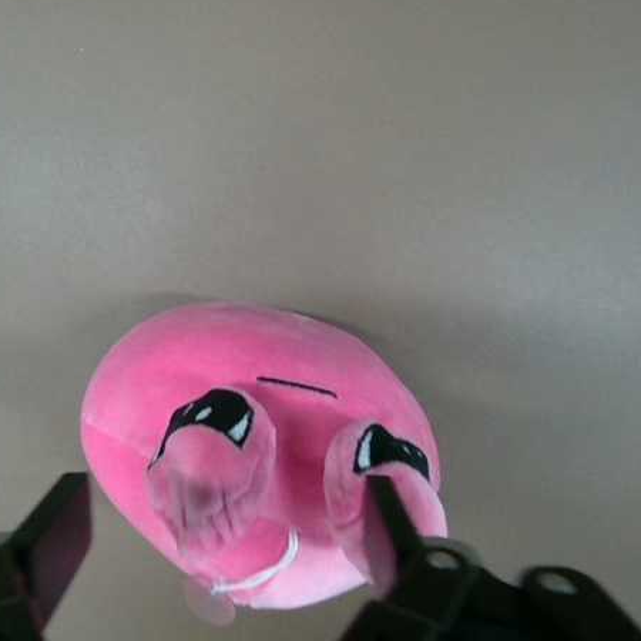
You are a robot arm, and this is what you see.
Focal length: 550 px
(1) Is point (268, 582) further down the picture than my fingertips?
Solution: Yes
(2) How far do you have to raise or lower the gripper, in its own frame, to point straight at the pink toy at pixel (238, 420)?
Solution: 2.0 centimeters up
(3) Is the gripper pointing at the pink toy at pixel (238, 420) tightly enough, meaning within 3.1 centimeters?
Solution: Yes
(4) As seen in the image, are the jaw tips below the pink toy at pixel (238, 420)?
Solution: Yes
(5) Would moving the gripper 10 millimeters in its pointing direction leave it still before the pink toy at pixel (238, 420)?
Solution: Yes
